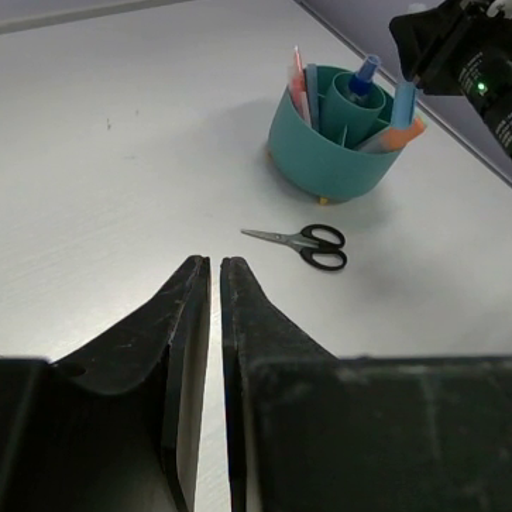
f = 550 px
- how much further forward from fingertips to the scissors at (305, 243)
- 25.9 centimeters
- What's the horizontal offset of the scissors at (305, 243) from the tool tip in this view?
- right by 8.2 centimeters
